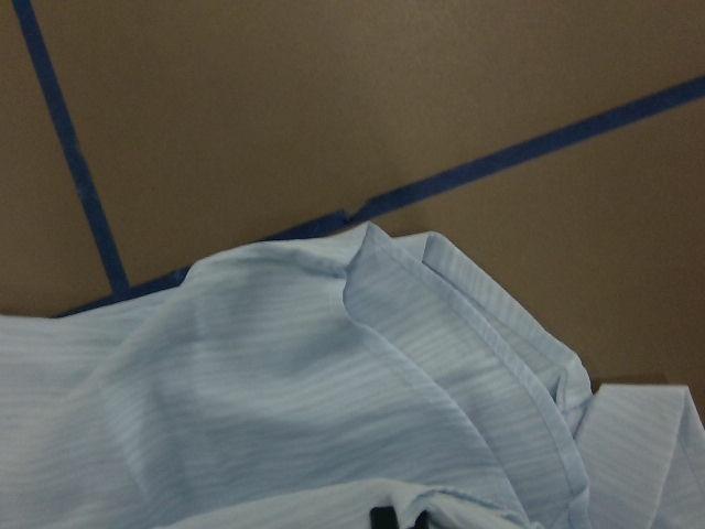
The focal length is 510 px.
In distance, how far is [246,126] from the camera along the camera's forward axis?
265 millimetres

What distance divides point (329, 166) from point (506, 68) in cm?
10.1

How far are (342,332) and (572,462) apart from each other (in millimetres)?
127

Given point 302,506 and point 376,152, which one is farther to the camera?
point 376,152

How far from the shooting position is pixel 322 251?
9.98 inches

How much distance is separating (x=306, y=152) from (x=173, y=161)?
71 mm

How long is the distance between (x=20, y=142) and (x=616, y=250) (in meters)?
0.315

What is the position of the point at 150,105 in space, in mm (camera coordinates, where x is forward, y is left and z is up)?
(269, 107, 83)

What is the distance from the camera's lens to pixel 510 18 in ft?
0.839

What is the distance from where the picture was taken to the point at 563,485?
0.801 ft

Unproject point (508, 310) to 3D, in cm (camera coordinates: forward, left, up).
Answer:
(25.0, -7.6, -2.3)

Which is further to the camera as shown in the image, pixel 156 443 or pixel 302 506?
pixel 156 443

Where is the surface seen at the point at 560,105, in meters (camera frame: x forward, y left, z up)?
(0.254, -0.103, 0.079)

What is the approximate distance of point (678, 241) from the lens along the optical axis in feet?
0.819

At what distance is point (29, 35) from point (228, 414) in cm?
23.0

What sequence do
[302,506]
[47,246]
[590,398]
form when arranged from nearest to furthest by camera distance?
[302,506] → [590,398] → [47,246]

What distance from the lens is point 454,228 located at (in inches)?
9.98

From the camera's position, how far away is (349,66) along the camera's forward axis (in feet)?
0.855

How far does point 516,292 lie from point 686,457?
0.112 metres

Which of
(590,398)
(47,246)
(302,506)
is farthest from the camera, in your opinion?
(47,246)

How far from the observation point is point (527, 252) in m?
0.251

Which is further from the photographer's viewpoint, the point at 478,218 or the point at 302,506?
the point at 478,218

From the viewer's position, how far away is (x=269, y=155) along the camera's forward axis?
26.4 centimetres
